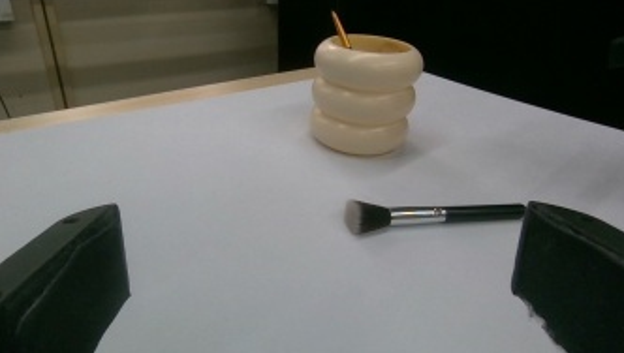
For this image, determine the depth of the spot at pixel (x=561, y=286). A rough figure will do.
9 cm
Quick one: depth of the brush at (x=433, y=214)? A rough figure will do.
31 cm
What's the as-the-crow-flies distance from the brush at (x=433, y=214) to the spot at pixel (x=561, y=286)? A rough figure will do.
23 cm
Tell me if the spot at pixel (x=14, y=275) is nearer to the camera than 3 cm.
No
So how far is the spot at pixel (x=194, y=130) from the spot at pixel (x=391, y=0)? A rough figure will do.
102 cm
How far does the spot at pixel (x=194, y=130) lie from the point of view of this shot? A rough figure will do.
42 cm
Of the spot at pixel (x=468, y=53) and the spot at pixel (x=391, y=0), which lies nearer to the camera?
The spot at pixel (x=468, y=53)
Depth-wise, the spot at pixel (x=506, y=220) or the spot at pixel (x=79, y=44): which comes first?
The spot at pixel (x=506, y=220)
